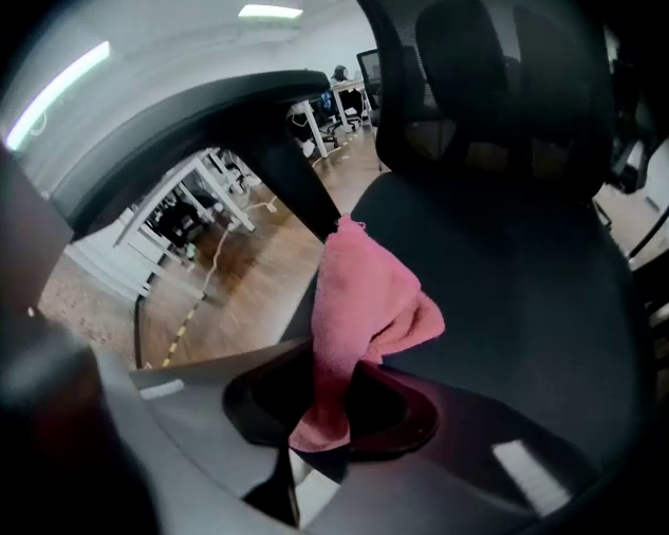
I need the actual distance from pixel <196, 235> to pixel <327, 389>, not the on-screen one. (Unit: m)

2.496 m or so.

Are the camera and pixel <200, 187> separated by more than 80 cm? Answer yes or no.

Yes.

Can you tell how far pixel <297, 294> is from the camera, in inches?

It's 30.4 in away.

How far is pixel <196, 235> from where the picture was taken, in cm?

Somewhere near 170.2 cm.

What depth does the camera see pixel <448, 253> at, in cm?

Pixel <448, 253> sits about 13.8 cm away.

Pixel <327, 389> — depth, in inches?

I'd estimate 3.2 in.

